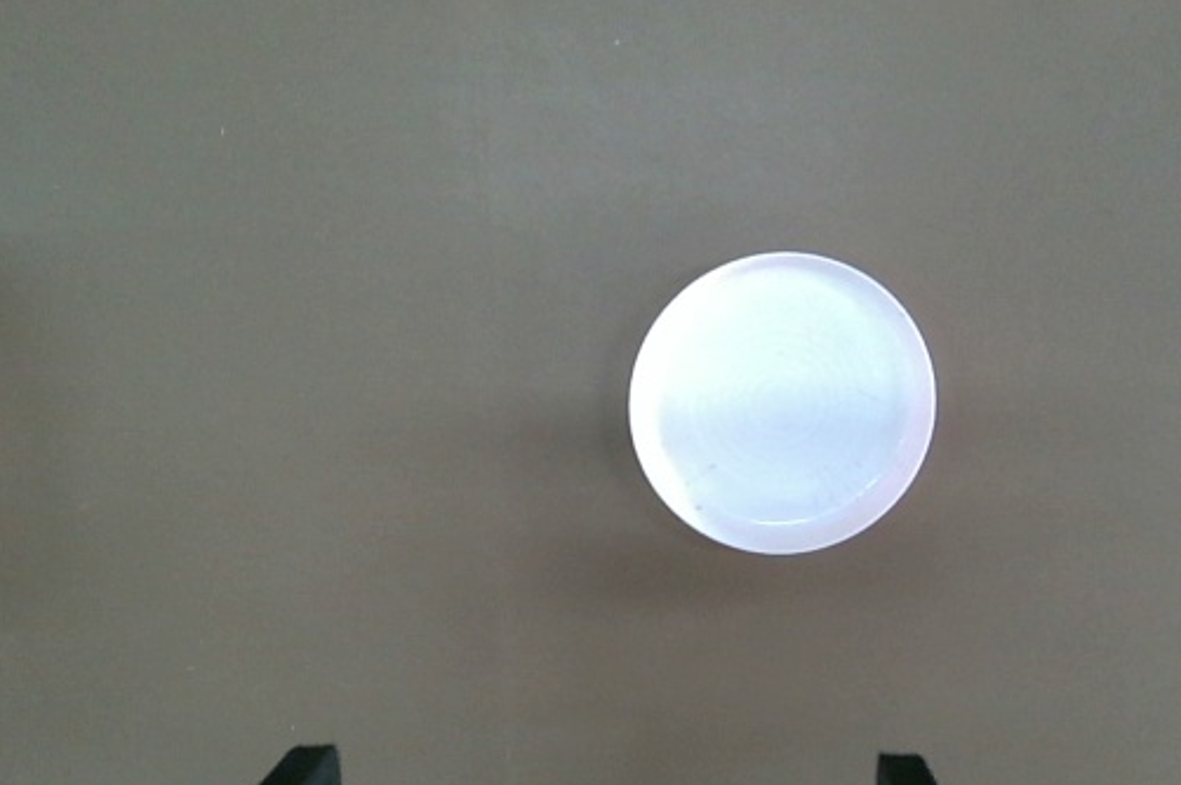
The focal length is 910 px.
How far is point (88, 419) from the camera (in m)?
0.575
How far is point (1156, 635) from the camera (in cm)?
59.6
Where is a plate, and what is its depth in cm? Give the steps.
Location: (782, 386)
Opposite edges: (629, 403), (935, 403)
Span in pixels = 935 − 629 = 306 px
Real span ≈ 18.5 cm
Distance = focal length × real span / span in pixels = 910 × 18.5 / 306 = 55.0 cm
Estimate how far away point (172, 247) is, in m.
0.553
